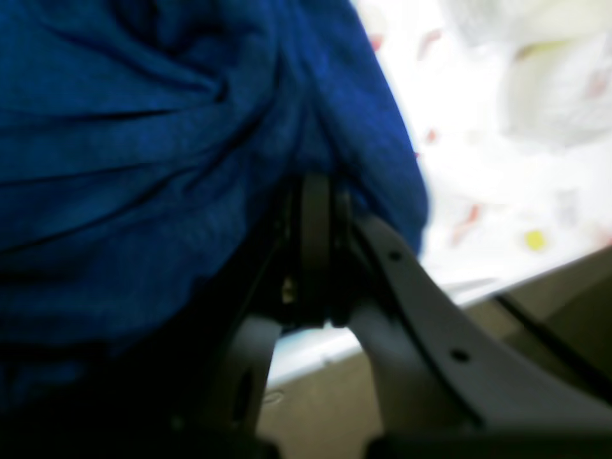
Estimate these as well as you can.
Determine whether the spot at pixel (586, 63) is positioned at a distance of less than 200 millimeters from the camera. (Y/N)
Y
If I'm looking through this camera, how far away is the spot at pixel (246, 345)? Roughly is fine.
roughly 70 millimeters
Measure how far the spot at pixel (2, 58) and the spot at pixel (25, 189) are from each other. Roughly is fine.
roughly 33 millimeters
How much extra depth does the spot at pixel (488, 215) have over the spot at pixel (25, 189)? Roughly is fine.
roughly 39 millimeters
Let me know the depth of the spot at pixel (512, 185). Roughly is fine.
roughly 134 millimeters
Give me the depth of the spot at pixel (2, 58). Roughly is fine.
roughly 88 millimeters
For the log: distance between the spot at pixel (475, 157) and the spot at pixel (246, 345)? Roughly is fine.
roughly 108 millimeters
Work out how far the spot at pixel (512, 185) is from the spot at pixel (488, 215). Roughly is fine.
roughly 15 millimeters
